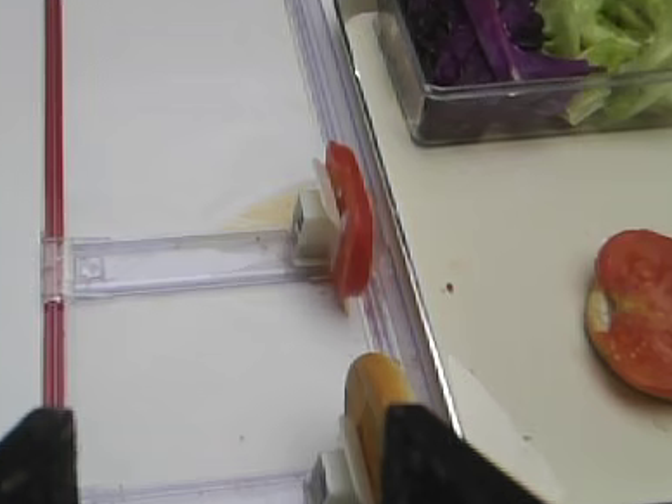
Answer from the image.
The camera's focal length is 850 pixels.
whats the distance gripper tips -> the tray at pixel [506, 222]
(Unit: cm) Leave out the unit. 39.4
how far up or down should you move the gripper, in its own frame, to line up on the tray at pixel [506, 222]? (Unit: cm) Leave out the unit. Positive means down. 8.0
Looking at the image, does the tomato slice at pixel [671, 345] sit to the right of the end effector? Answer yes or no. Yes
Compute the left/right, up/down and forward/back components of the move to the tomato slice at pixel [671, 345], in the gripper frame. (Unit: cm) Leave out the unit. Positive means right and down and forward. [21.6, 11.4, 26.5]
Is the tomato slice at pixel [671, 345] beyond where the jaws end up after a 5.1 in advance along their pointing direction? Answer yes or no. Yes
